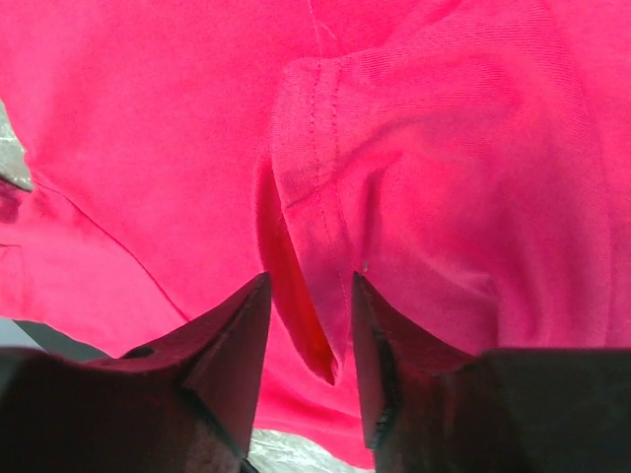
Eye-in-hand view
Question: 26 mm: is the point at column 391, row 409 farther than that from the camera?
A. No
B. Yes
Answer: B. Yes

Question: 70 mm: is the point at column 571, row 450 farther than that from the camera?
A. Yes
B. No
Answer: B. No

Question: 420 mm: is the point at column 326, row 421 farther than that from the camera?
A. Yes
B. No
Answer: B. No

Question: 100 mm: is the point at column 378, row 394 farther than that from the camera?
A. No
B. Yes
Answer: A. No

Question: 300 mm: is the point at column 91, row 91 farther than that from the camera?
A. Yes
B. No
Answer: B. No

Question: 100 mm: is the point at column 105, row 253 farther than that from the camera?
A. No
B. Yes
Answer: B. Yes

